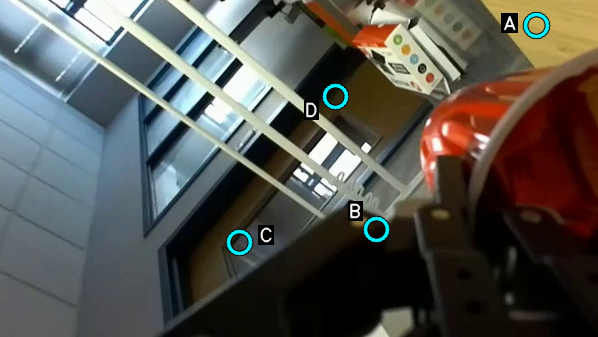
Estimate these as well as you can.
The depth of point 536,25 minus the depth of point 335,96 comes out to -3.35 m.
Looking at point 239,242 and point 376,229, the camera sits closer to point 376,229.
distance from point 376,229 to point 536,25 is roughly 0.66 m
